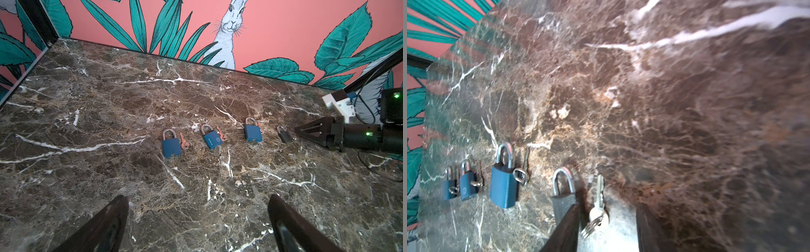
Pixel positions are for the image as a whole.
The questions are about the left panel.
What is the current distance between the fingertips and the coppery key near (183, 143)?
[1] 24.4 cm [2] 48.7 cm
1

